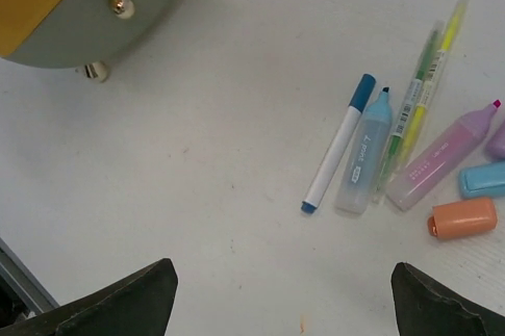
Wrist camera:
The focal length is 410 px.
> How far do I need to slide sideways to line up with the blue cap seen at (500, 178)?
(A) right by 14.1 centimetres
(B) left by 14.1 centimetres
(A)
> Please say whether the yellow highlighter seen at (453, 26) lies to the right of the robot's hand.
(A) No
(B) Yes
(B)
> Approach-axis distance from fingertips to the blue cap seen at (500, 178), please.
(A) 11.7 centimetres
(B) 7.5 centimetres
(A)
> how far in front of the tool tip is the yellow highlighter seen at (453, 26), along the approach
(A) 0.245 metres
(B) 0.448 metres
(A)
